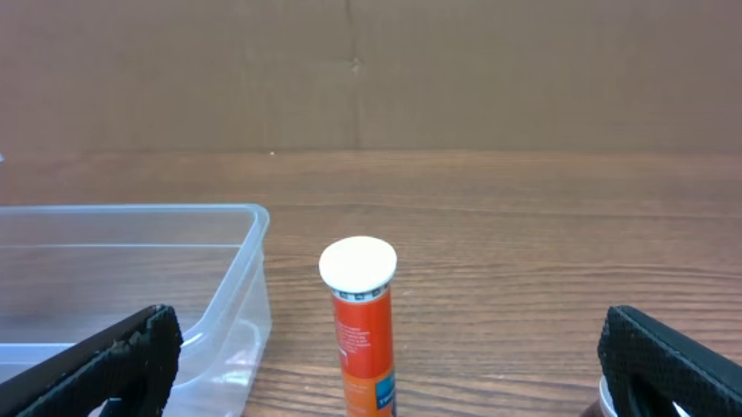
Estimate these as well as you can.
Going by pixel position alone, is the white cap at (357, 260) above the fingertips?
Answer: Yes
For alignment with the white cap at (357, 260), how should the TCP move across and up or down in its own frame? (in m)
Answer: Left by 0.012m; down by 0.048m
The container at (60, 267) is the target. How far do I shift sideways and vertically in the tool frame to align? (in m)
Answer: Left by 0.270m; down by 0.156m
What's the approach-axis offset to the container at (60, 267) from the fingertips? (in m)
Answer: 0.226m
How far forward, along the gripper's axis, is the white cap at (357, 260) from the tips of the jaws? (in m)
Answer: 0.092m
